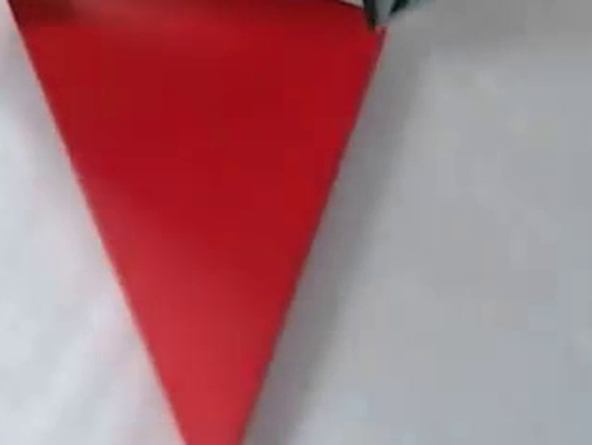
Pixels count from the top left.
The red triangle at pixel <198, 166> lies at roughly 11.3 cm from the camera.
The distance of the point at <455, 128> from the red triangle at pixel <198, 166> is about 3.7 cm.
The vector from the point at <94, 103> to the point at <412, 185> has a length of 4.5 cm.
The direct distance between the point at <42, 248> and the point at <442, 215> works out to 5.4 cm.
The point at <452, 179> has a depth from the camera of 12.0 cm.
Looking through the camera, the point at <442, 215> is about 11.8 cm away.
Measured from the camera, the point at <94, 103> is 11.5 cm away.
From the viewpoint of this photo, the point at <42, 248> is 11.7 cm away.
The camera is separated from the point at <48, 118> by 12.3 cm.
